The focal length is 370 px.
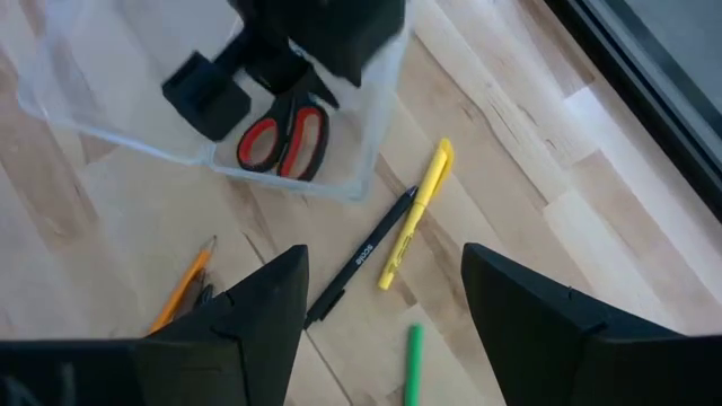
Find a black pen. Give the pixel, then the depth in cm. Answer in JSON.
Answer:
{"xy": [367, 254], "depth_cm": 29.5}

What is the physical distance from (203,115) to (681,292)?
1.325 feet

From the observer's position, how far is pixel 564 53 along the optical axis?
0.35 meters

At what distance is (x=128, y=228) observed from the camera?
0.29 metres

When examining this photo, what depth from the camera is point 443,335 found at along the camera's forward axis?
0.963 feet

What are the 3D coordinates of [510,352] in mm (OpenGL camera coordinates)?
(34, -33, -81)

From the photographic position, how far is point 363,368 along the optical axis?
0.28 m

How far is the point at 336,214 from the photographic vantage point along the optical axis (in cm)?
30.5

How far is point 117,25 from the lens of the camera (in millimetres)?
321

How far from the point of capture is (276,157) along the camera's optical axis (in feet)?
1.01

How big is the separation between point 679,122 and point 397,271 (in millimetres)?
295

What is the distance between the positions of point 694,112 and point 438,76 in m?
0.24

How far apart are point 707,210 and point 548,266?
0.550ft

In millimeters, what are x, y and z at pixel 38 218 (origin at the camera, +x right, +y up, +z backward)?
(-251, -12, -286)

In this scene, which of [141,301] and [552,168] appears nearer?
[141,301]

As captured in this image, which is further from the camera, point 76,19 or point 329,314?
point 76,19

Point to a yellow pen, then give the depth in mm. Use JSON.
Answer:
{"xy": [416, 209], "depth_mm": 304}

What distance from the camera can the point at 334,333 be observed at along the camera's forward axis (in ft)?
0.94

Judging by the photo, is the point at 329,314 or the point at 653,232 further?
the point at 653,232
